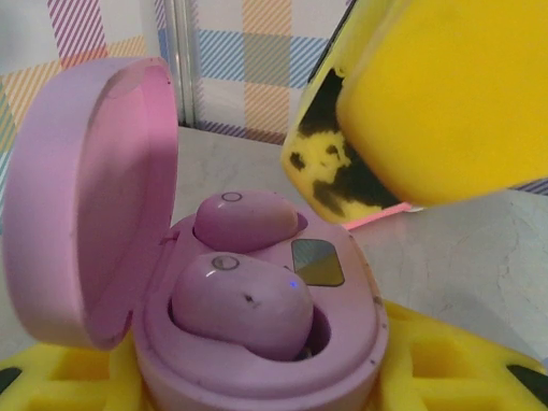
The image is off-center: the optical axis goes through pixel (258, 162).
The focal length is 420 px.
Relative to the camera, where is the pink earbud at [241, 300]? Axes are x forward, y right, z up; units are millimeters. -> (58, -2, -19)
